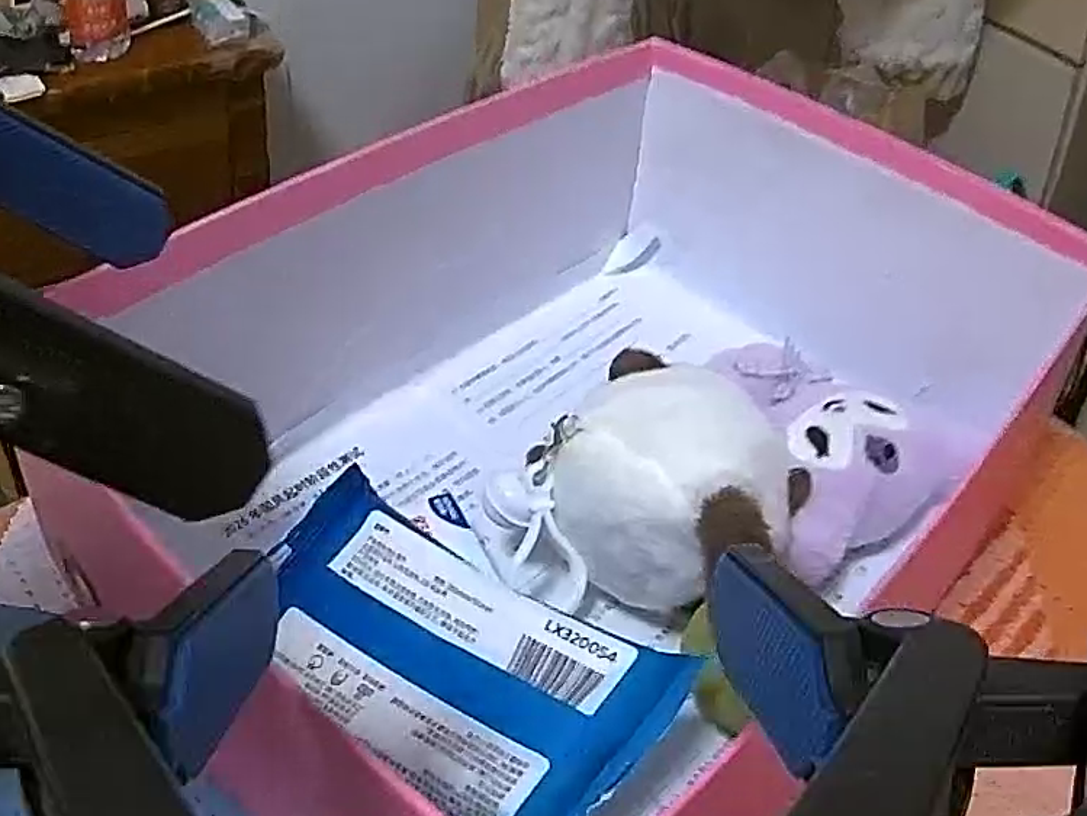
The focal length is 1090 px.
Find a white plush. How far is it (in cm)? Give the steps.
Location: (656, 446)
Edges: (569, 544), (768, 421)
Apparent size = √((768 - 569)² + (544 - 421)²) = 234 px
Real size ≈ 6.7 cm
Depth = focal length · real size / apparent size = 1090 · 6.7 / 234 = 31.2 cm
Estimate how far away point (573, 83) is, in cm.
39.6
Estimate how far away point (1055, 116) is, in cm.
111.4
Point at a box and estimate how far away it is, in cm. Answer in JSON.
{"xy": [439, 288], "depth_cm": 39.4}
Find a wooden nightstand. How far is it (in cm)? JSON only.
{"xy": [173, 111], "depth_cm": 104.2}
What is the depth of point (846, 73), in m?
1.091
